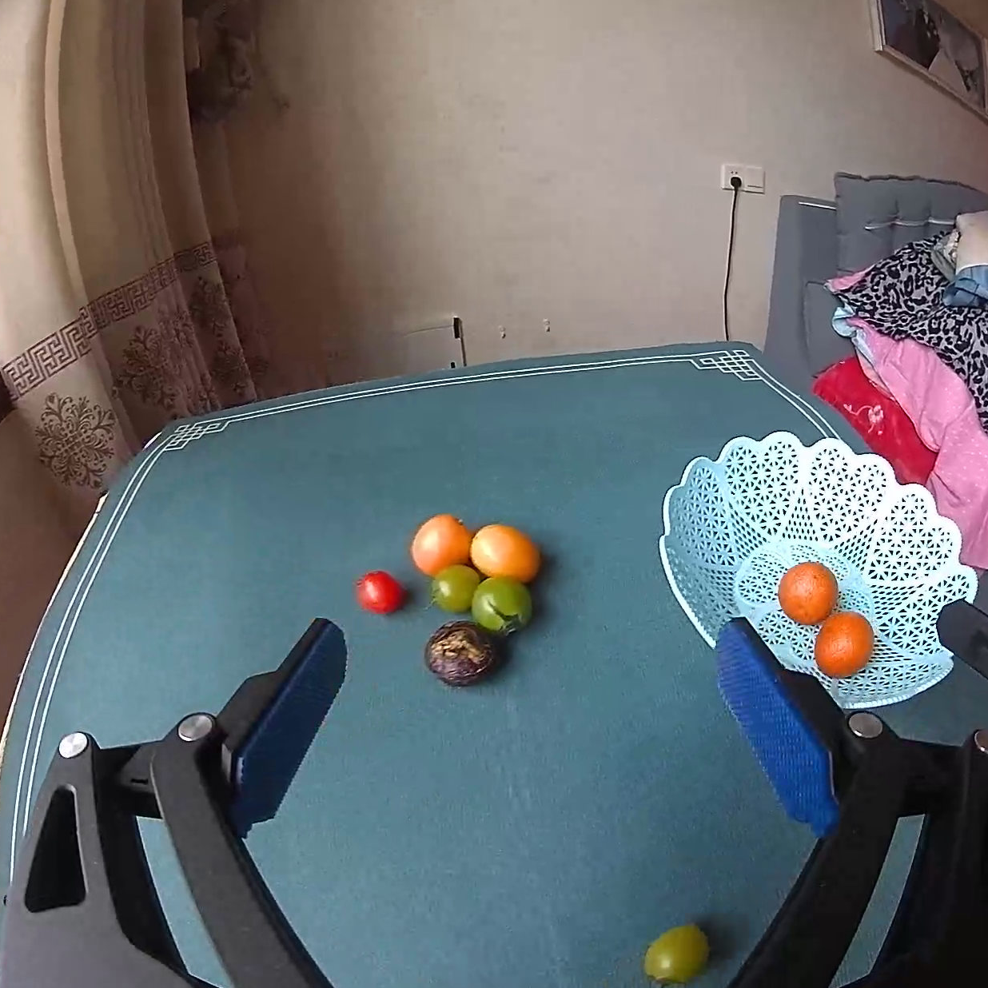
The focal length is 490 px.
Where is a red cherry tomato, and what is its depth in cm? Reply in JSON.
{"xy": [378, 592], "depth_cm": 28.9}
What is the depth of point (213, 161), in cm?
85.6
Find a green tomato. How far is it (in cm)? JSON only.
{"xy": [502, 603], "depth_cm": 27.1}
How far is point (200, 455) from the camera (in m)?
0.44
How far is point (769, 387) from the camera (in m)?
0.50
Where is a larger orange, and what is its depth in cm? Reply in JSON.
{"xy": [498, 552], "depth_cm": 29.5}
